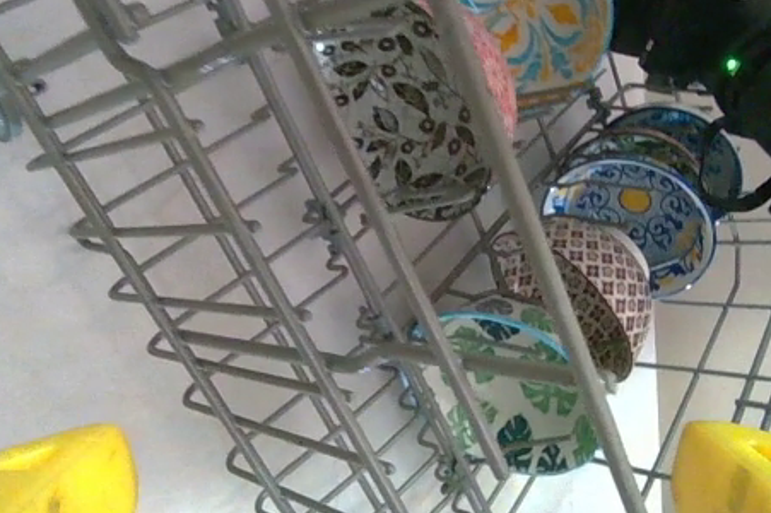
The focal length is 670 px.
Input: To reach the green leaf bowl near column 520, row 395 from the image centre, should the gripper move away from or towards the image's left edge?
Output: away from
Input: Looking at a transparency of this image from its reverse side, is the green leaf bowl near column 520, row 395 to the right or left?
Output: left
